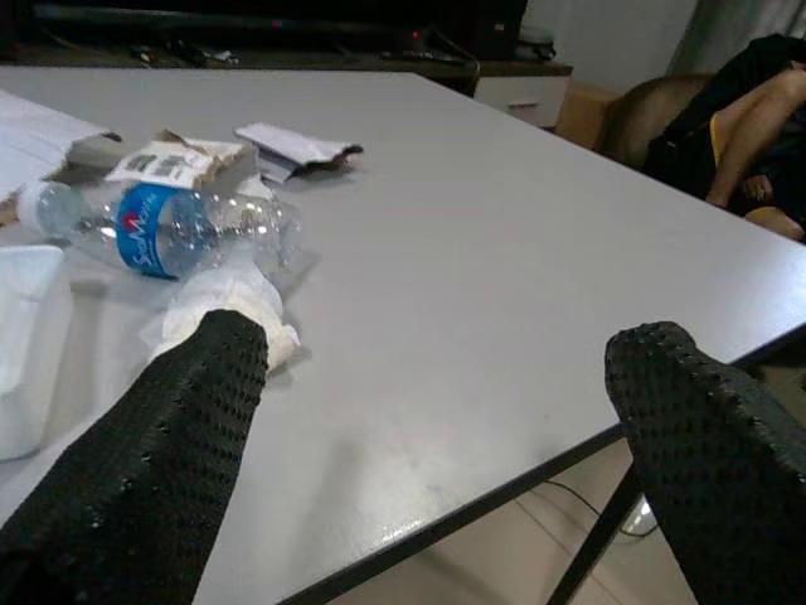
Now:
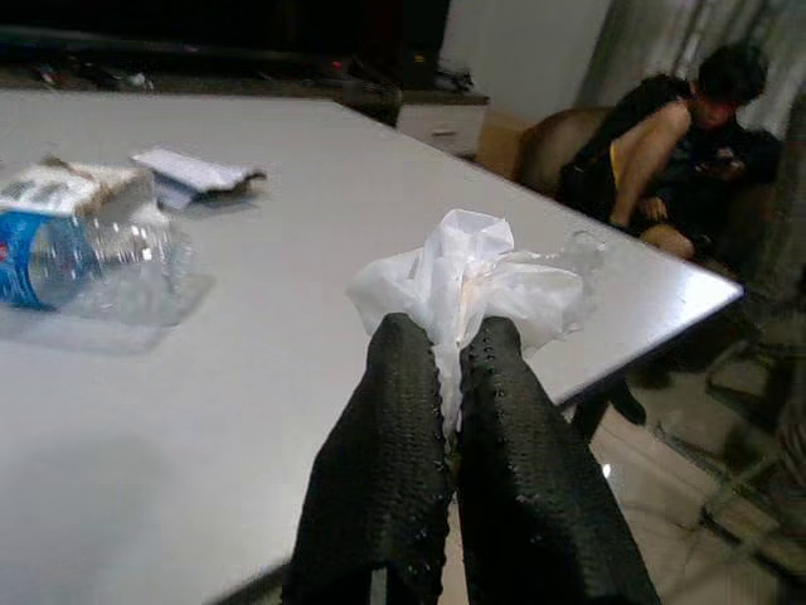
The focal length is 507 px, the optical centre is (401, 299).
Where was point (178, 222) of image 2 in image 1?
[282, 196]
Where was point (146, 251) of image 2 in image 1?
[261, 225]
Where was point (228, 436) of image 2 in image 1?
[345, 411]
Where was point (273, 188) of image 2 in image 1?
[368, 163]
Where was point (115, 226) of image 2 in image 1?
[232, 200]
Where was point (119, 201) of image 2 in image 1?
[229, 174]
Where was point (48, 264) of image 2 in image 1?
[173, 234]
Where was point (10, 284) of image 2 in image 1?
[140, 253]
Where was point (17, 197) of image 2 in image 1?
[142, 169]
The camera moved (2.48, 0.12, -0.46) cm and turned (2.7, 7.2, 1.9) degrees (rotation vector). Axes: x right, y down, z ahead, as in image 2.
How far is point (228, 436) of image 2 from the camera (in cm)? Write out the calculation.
Match in image 1: (345, 411)
Lens distortion: small
Corrected for the turn = (345, 411) rotated by (-2.7, -7.2, -1.9) degrees = (283, 442)
Shift in x = 283 - 228 = 55 px
Pixels from centre = 283 - 401 = -118 px
Depth = (focal length * move right - pixels from centre * move ahead) / shift = (507 * 2.48 - (-118) * (-0.46)) / 55 = (1257.36 - 54.28) / 55 = 1203.08 / 55 = 21.9 cm
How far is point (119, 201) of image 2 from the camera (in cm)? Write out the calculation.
Match in image 1: (229, 174)
Lens distortion: small
Corrected for the turn = (229, 174) rotated by (-2.7, -7.2, -1.9) degrees = (153, 200)
Shift in x = 153 - 119 = 34 px
Pixels from centre = 153 - 401 = -248 px
Depth = (focal length * move right - pixels from centre * move ahead) / shift = (507 * 2.48 - (-248) * (-0.46)) / 34 = (1257.36 - 114.08) / 34 = 1143.28 / 34 = 33.6 cm
